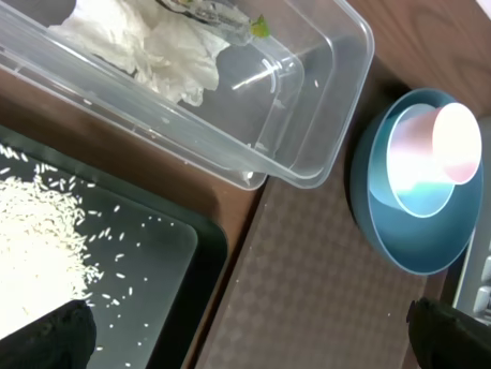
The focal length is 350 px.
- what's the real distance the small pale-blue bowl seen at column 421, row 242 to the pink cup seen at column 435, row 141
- 15.1 cm
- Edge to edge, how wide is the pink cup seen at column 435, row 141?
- 8.9 cm
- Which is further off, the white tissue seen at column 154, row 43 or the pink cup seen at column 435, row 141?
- The pink cup
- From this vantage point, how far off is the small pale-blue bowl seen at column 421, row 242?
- 41.1 cm
